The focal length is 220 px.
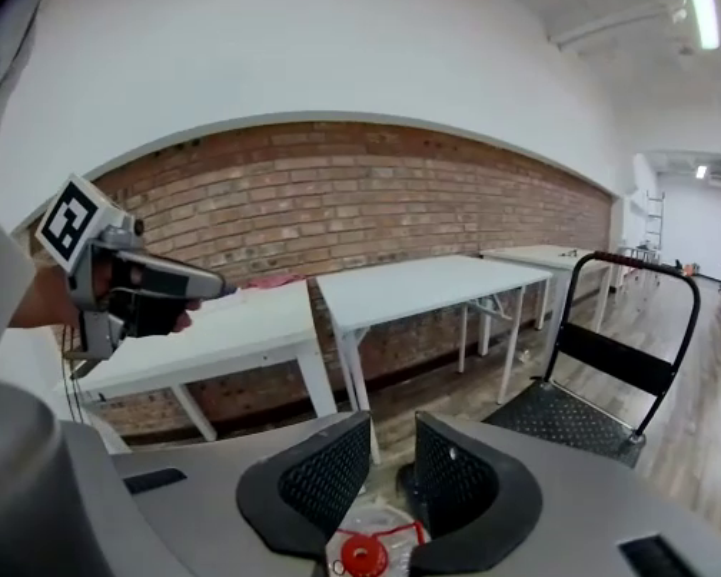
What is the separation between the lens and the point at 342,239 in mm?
1004

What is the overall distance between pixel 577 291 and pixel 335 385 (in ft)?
8.88

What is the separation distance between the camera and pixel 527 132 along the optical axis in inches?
39.30

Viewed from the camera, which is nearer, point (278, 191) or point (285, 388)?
point (278, 191)

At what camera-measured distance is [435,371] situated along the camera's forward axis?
131.2cm

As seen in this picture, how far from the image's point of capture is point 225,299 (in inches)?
28.04

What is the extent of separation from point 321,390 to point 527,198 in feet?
5.85

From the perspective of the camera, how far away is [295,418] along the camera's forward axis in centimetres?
110.4

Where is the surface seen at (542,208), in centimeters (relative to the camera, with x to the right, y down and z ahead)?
(142.8, -68.3, 134.3)

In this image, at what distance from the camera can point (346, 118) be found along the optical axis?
2.658ft

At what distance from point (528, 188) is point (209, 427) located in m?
2.58

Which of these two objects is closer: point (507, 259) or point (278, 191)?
point (278, 191)

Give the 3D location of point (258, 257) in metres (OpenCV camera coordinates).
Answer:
(-0.449, -0.142, 0.921)

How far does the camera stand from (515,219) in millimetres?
1279

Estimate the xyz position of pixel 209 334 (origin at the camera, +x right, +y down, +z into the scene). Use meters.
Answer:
(-0.371, 0.104, 0.473)

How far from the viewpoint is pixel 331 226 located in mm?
980

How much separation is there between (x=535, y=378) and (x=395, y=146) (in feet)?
4.51

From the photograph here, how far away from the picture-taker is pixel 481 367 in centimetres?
125.6

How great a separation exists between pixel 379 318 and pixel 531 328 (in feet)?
6.16

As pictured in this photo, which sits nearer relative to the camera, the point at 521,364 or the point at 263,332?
the point at 263,332

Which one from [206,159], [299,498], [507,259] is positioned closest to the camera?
[299,498]

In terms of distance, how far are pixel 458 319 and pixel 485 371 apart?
1.287 ft

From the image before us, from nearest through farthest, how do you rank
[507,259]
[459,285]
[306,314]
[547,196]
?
[306,314] < [459,285] < [507,259] < [547,196]
